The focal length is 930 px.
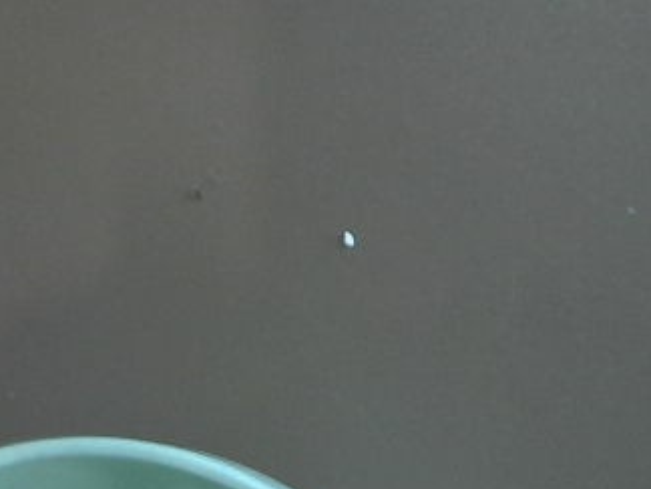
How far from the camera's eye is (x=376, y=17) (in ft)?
0.712

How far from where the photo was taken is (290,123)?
0.220 m

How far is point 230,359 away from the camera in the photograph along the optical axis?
21.9 cm

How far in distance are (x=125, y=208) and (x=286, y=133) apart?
0.139 ft

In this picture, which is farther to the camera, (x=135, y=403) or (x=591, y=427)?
(x=135, y=403)

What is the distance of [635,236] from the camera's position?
0.203 m

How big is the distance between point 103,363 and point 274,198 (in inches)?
2.22

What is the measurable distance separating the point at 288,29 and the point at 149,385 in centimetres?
9.0

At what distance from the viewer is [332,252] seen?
216 mm

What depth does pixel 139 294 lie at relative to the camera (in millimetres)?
224

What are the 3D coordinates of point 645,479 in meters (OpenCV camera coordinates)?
(0.071, 0.052, 0.200)

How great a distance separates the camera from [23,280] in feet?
0.755

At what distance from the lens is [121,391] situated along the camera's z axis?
8.81 inches

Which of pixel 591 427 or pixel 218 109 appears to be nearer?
pixel 591 427

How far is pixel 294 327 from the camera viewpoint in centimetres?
21.7

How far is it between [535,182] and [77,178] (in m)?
0.109

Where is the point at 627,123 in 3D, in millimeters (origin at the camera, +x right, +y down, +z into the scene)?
(68, -27, 205)

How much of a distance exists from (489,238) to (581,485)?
0.059 metres

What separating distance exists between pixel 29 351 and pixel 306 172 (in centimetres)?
7.9

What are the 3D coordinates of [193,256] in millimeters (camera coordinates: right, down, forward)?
(-31, 3, 222)
